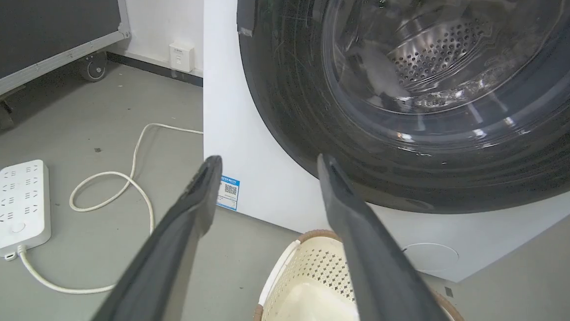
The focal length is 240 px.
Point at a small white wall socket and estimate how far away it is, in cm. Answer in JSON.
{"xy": [181, 57], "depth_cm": 97.5}
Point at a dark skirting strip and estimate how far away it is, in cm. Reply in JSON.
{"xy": [156, 69], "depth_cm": 108.1}
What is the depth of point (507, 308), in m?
0.52
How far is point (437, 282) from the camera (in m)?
0.55
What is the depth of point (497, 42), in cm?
27.5
